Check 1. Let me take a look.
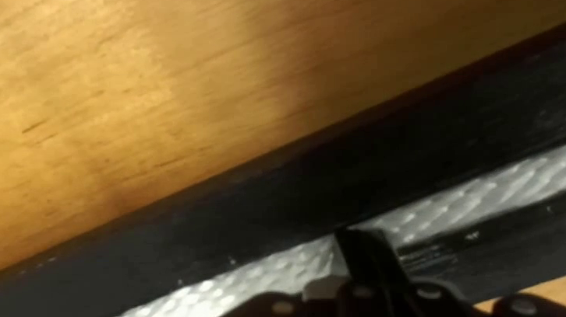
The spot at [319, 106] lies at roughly 0.214 m from the camera.
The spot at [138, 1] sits 0.204 m from the camera.
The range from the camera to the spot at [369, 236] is 0.161 m.
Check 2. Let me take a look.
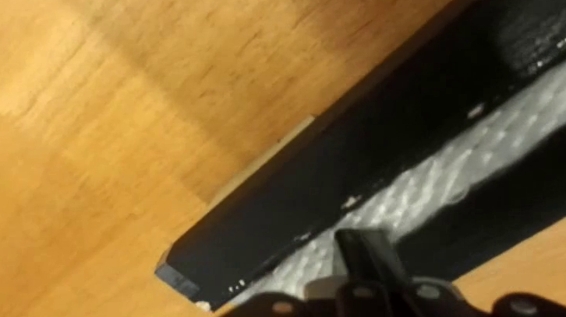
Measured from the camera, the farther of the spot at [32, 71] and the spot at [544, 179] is the spot at [32, 71].
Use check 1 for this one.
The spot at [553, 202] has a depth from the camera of 0.161 m.
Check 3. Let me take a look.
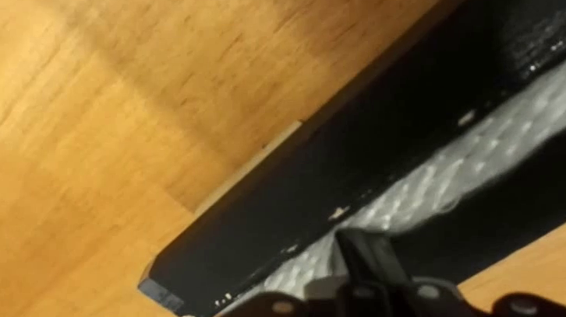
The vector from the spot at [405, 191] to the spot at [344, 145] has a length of 0.021 m.
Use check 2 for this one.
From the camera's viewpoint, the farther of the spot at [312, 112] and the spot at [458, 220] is the spot at [312, 112].
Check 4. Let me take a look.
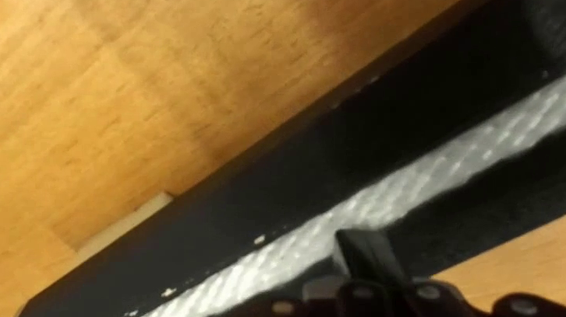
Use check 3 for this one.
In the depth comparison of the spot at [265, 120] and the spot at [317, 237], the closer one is the spot at [317, 237].
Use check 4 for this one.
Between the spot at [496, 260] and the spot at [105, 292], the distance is 0.165 m.
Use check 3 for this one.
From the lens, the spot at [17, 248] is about 0.266 m away.
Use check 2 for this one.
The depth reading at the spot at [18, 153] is 0.253 m.
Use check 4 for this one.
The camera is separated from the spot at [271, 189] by 0.172 m.
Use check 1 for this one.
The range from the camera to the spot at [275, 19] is 0.204 m.
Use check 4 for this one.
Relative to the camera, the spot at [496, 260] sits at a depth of 0.250 m.
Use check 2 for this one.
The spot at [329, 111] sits 0.173 m from the camera.
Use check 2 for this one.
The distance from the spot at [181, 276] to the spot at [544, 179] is 0.118 m.
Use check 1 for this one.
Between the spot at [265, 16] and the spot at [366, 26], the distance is 0.035 m.
